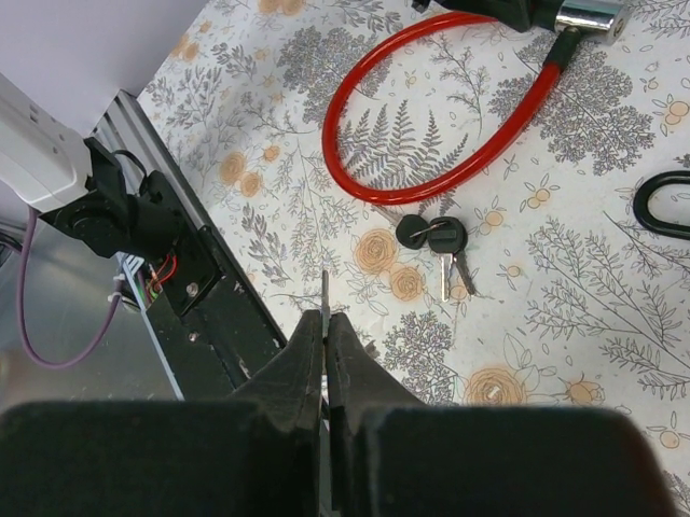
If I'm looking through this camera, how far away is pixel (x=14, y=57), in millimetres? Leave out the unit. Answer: 593
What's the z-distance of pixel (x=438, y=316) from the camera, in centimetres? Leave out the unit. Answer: 35.3
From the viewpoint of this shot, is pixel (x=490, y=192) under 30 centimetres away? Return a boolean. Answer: False
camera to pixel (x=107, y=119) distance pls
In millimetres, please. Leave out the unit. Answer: 692
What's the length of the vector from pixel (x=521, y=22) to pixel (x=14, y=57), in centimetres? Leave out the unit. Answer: 61.9
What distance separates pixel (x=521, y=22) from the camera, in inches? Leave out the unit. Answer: 14.2
